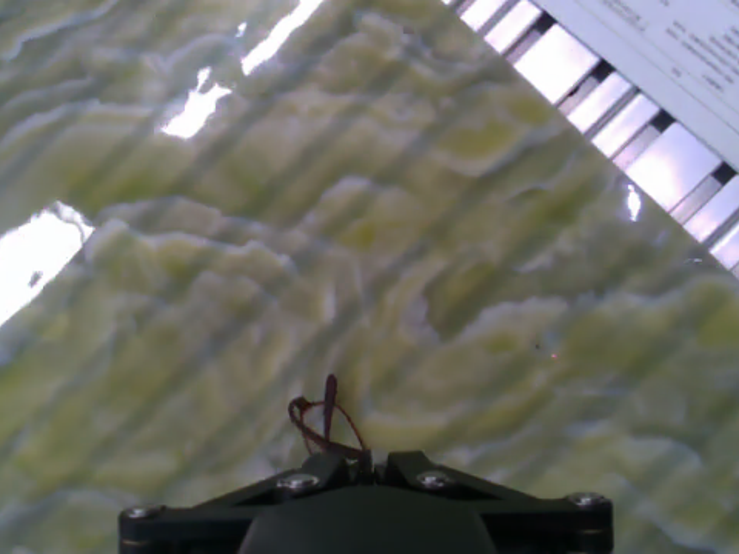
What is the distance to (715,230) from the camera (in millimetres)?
340

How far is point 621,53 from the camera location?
355mm

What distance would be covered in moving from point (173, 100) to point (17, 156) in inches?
3.89

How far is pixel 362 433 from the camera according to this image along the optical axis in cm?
36.1

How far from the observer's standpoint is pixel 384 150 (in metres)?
0.37

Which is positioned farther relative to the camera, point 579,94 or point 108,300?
point 108,300

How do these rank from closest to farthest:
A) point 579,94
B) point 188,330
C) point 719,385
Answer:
point 719,385, point 579,94, point 188,330

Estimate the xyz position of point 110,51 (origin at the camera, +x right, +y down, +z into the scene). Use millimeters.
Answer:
(-150, -130, 405)

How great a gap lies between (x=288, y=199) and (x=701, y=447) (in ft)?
0.79

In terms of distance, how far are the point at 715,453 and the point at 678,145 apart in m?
0.15

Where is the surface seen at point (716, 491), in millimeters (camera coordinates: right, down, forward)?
(165, 102, 331)

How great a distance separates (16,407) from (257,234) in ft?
0.55

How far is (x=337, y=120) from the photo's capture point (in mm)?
377

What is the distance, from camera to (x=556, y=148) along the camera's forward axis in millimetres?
356

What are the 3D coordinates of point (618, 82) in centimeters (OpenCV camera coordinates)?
(12.7, -10.0, 35.4)

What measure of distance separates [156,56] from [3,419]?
22.2cm

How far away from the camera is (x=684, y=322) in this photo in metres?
0.34

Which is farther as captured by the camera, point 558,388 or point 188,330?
point 188,330

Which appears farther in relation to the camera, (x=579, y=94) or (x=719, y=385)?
(x=579, y=94)

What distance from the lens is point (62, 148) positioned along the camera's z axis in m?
0.40

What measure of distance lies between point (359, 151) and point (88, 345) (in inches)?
7.27

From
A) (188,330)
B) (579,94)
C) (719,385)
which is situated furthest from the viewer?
(188,330)

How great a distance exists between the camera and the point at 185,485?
37.4cm
